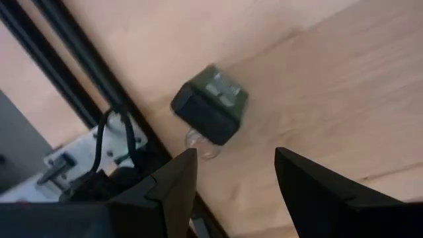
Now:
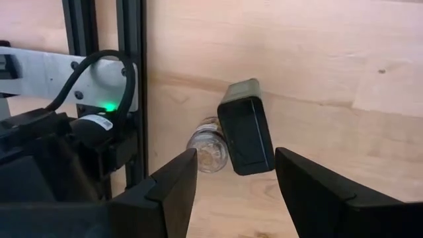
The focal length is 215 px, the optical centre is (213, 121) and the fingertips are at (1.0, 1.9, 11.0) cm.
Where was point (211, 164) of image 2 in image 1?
[212, 150]
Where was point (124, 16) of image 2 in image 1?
[99, 83]
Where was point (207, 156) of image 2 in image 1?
[205, 147]
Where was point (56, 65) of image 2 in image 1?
[87, 142]
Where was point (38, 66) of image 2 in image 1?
[80, 150]
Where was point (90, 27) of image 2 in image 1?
[90, 104]
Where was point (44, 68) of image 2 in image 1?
[83, 149]
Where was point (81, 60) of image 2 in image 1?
[97, 128]
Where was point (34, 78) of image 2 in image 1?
[83, 159]
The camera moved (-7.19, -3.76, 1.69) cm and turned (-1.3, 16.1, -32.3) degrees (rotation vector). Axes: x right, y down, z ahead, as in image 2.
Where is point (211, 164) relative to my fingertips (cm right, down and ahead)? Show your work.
Match in image 1: (212, 150)
Lens distortion: small
With the camera's turn undone = (212, 150) rotated by (1.3, -16.1, 32.3) degrees = (138, 124)
Parallax in x = 138 − 211 = -73 px
Pixels from centre = 138 − 213 = -75 px
Depth = (focal length × move right − pixels from centre × move ahead) / parallax = (215 × (-7.19) − (-75) × 1.69) / (-73) = (-1545.85 − (-126.75)) / (-73) = -1419.1 / (-73) = 19.4 cm
Right of the camera = (x − centre x) × depth / focal length = (211 − 213) × 19.4 / 215 = -0.2 cm
Down from the camera = (y − centre y) × depth / focal length = (164 − 121) × 19.4 / 215 = 3.9 cm
From the fingertips = (right, down, depth) − fingertips = (-0.2, 3.9, 19.4) − (1.0, 1.9, 11.0) = (-1.2, 2.0, 8.4) cm
Between the fingers? no
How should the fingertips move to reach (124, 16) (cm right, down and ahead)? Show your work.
Match in image 1: (99, 83)
Lens distortion: small
With the camera's turn undone = (99, 83) rotated by (1.3, -16.1, 32.3) degrees = (60, -15)
Parallax in x = 60 − 124 = -64 px
Pixels from centre = 60 − 213 = -153 px
Depth = (focal length × move right − pixels from centre × move ahead) / parallax = (215 × (-7.19) − (-153) × 1.69) / (-64) = (-1545.85 − (-258.57)) / (-64) = -1287.28 / (-64) = 20.1 cm
Right of the camera = (x − centre x) × depth / focal length = (124 − 213) × 20.1 / 215 = -8.3 cm
Down from the camera = (y − centre y) × depth / focal length = (16 − 121) × 20.1 / 215 = -9.8 cm
From the fingertips = (right, down, depth) − fingertips = (-8.3, -9.8, 20.1) − (1.0, 1.9, 11.0) = (-9.3, -11.7, 9.1) cm
Between the fingers? no
